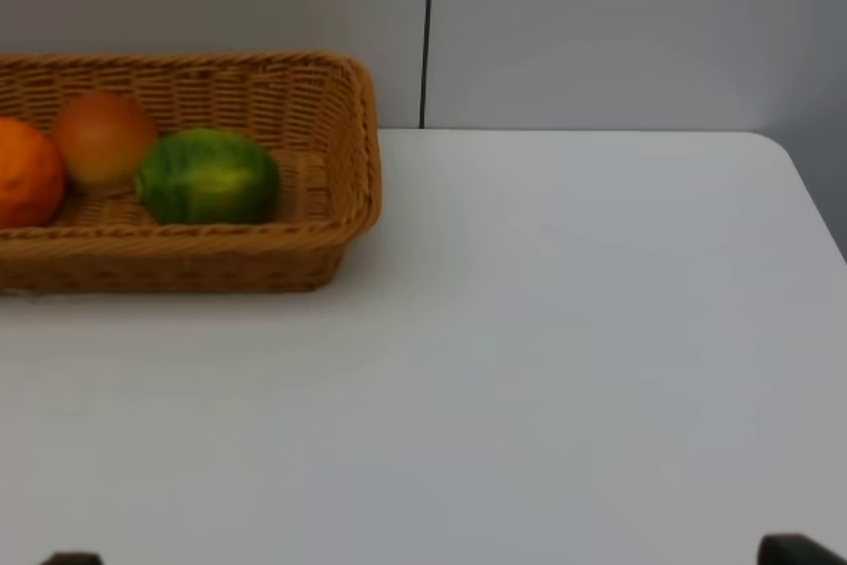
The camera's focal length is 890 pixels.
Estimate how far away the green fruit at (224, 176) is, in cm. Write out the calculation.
Actual span ≈ 8.3 cm
Edges: (137, 176), (278, 176)
Span in the image = 278 - 137 = 141 px
Depth = focal length · actual span / span in the image = 890 · 8.3 / 141 = 52.4 cm
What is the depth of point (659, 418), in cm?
48.4
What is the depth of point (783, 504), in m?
0.447
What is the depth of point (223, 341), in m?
0.516
